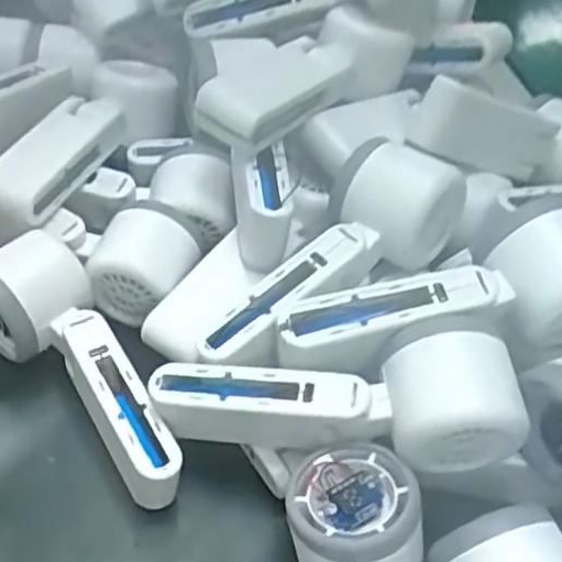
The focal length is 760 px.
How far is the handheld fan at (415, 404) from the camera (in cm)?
35.2
